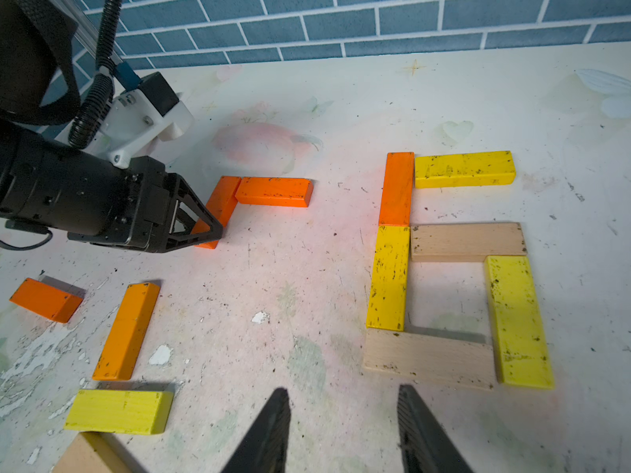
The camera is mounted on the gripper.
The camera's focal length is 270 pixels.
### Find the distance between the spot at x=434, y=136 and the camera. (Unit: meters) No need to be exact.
about 0.31 meters

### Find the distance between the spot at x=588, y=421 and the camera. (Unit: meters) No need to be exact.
about 0.15 meters

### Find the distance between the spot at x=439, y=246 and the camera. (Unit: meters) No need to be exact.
about 0.22 meters

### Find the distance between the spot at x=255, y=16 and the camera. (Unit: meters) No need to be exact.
about 0.47 meters

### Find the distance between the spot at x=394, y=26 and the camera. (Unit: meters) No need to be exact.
about 0.40 meters

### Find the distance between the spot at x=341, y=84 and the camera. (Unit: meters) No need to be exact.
about 0.41 meters

